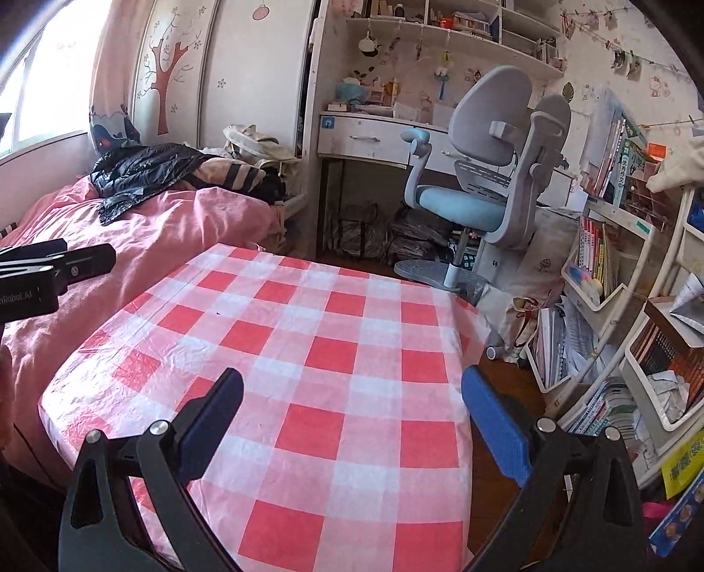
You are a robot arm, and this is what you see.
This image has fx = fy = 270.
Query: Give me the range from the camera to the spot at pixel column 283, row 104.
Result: 95.4 centimetres
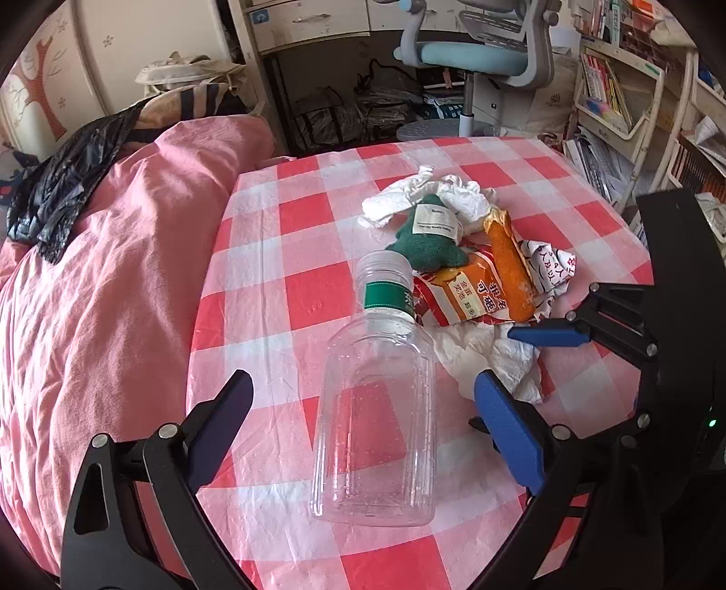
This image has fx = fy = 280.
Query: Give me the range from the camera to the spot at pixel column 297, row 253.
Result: 25.1 centimetres
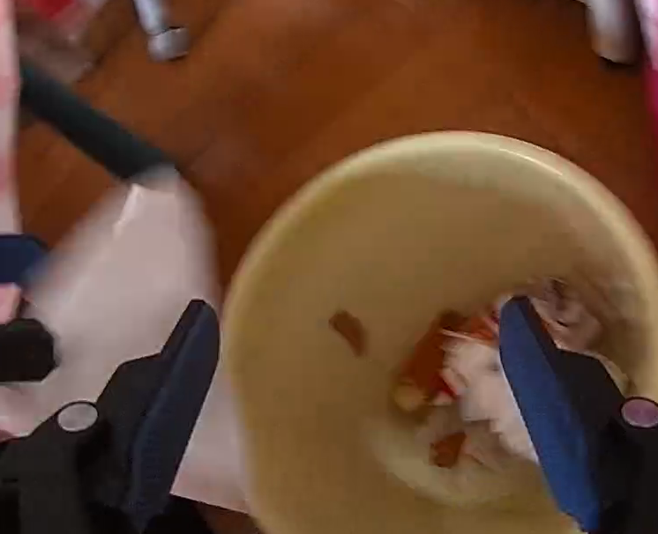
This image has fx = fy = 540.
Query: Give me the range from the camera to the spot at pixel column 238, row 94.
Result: 71.1 centimetres
